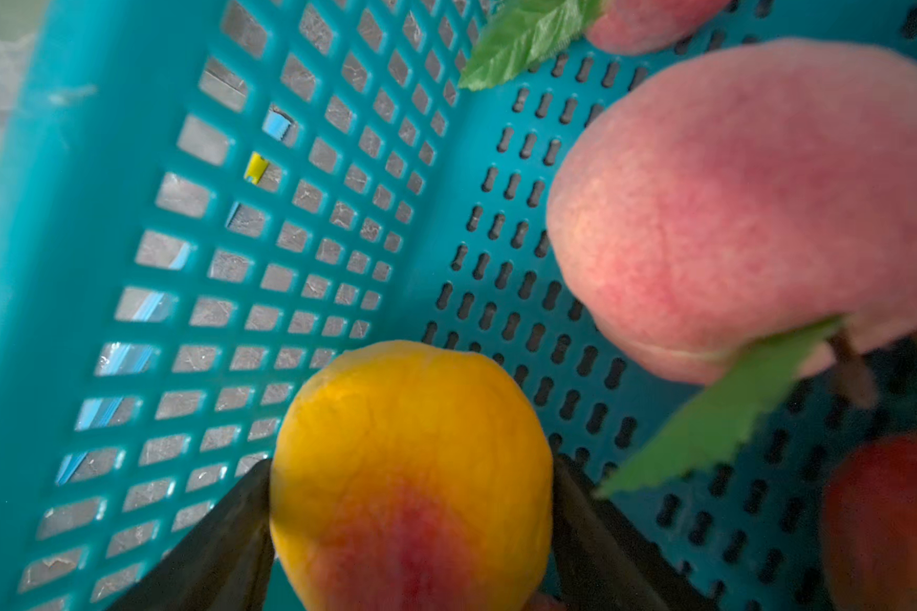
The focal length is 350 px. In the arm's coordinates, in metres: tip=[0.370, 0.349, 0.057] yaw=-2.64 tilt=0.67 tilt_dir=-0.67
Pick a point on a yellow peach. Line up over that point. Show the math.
Yellow peach: pixel (407, 418)
Where the gripper would land: (414, 488)
Offset right in the image ≈ 0.005 m
Offset up in the image ≈ 0.021 m
Image right, in the arm's axes = (cos(yaw), sin(yaw)) = (cos(-2.64), sin(-2.64)) = (-0.877, -0.481)
Image up, in the arm's axes = (-sin(yaw), cos(yaw)) = (0.481, -0.877)
Move = offset right × image right + offset up × image up = 0.005 × (-0.877, -0.481) + 0.021 × (0.481, -0.877) = (0.006, -0.021) m
Goal = tip + move = (0.370, 0.349) + (0.006, -0.021) = (0.376, 0.328) m
Distance to move = √(0.006² + (-0.021)²) = 0.022 m
Lined up already (within 0.02 m)? 0.022 ≥ 0.02, so no
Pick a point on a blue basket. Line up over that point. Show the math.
Blue basket: pixel (79, 146)
Where the gripper would land: (414, 488)
Offset right in the image ≈ -0.036 m
Offset up in the image ≈ 0.064 m
Image right, in the arm's axes = (cos(yaw), sin(yaw)) = (cos(-2.64), sin(-2.64)) = (-0.877, -0.481)
Image up, in the arm's axes = (-sin(yaw), cos(yaw)) = (0.481, -0.877)
Move = offset right × image right + offset up × image up = -0.036 × (-0.877, -0.481) + 0.064 × (0.481, -0.877) = (0.062, -0.039) m
Goal = tip + move = (0.370, 0.349) + (0.062, -0.039) = (0.432, 0.310) m
Distance to move = √(0.062² + (-0.039)²) = 0.073 m
Lined up already (within 0.02 m)? 0.073 ≥ 0.02, so no
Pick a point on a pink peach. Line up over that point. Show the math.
Pink peach: pixel (733, 201)
Where the gripper would land: (414, 488)
Offset right in the image ≈ 0.062 m
Offset up in the image ≈ 0.057 m
Image right, in the arm's axes = (cos(yaw), sin(yaw)) = (cos(-2.64), sin(-2.64)) = (-0.877, -0.481)
Image up, in the arm's axes = (-sin(yaw), cos(yaw)) = (0.481, -0.877)
Move = offset right × image right + offset up × image up = 0.062 × (-0.877, -0.481) + 0.057 × (0.481, -0.877) = (-0.027, -0.080) m
Goal = tip + move = (0.370, 0.349) + (-0.027, -0.080) = (0.343, 0.269) m
Distance to move = √((-0.027)² + (-0.080)²) = 0.084 m
Lined up already (within 0.02 m)? 0.084 ≥ 0.02, so no
